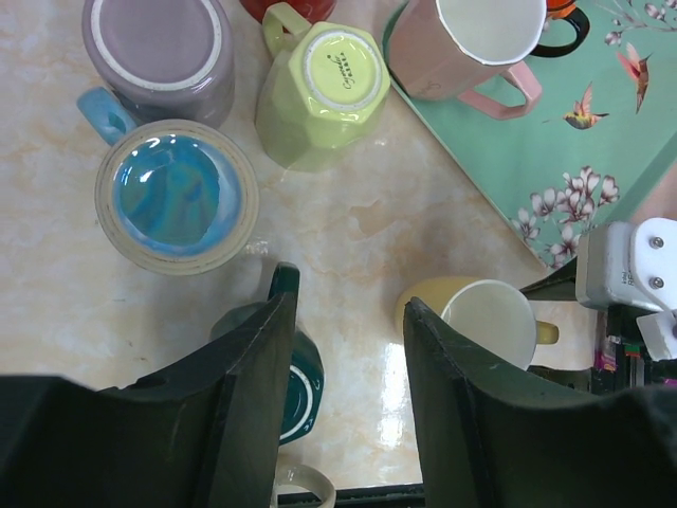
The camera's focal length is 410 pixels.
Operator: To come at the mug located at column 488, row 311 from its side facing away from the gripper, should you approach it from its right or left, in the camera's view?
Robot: right
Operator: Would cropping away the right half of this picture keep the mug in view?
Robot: no
